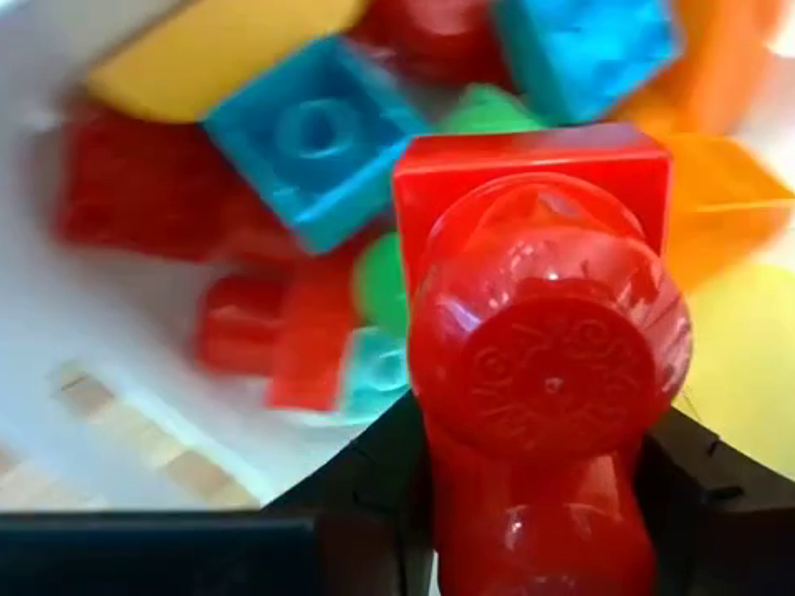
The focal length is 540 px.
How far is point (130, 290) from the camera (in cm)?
14.4
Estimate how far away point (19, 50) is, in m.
0.121
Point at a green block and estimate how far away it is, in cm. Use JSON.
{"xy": [489, 113], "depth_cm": 12.6}
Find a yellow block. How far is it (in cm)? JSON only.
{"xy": [196, 58], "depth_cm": 10.7}
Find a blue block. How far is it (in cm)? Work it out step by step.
Position in the image: (313, 129)
Opposite edges: (269, 71), (385, 207)
Apparent span = sqrt((385 - 269)^2 + (207 - 71)^2) = 179 px
Physical span: about 3.6 cm
Distance from the camera = focal length * physical span / apparent span = 540 * 3.6 / 179 = 10.9 cm
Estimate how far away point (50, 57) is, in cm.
12.3
